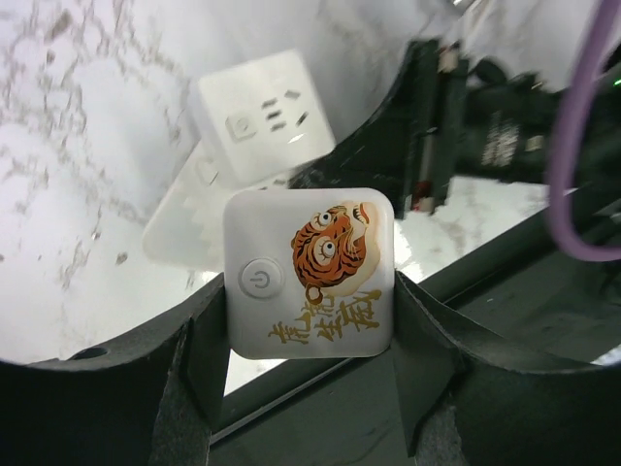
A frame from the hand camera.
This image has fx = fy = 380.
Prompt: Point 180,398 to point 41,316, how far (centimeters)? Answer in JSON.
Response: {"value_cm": 27.1}

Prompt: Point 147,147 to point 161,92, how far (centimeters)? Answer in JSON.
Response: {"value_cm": 4.1}

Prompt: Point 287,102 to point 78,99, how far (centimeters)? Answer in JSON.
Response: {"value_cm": 17.2}

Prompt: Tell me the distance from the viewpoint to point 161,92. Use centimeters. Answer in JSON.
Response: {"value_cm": 27.7}

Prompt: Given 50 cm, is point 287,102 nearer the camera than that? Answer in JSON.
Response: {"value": true}

